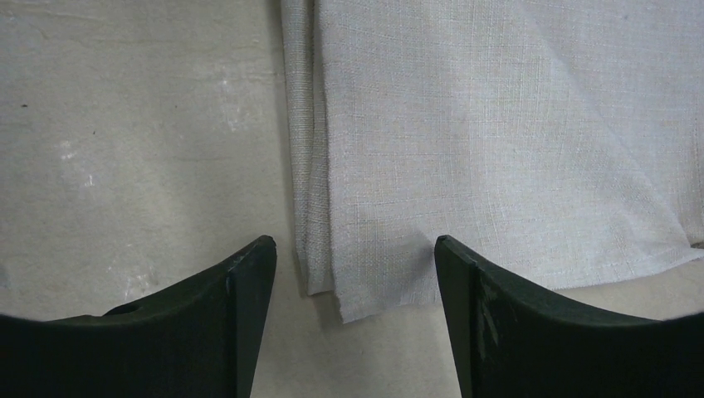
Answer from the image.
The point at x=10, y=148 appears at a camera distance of 5 inches.
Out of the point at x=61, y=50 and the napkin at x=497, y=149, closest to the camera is the point at x=61, y=50.
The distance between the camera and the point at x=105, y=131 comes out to 5 inches.
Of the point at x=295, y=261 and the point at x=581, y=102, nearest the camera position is the point at x=295, y=261.
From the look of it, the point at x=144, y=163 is 6 inches from the camera.
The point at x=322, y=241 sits 6 inches from the camera.
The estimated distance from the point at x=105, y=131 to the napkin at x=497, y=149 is 7 inches.
